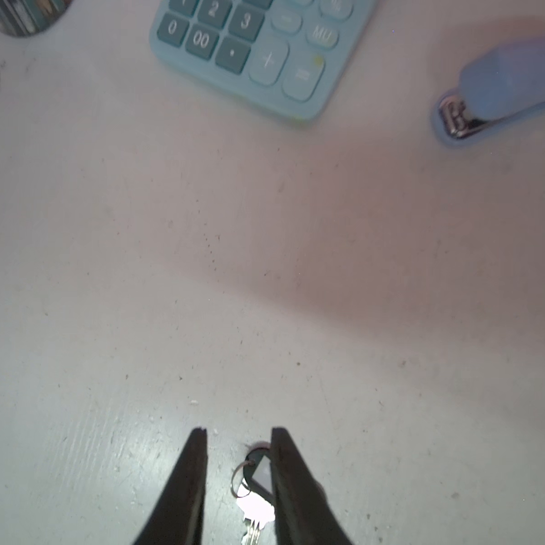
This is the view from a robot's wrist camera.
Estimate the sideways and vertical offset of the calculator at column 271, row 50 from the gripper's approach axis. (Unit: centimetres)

right 1.7 centimetres / up 11.5 centimetres

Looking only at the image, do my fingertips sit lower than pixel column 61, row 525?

no

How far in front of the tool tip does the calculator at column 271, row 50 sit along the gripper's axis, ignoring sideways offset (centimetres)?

14.0 centimetres

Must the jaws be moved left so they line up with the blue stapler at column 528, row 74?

no

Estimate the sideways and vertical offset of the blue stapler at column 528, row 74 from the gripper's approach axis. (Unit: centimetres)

right 12.4 centimetres / up 10.0 centimetres

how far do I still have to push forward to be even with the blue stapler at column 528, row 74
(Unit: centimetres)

9.0 centimetres

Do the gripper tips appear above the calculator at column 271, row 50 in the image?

no

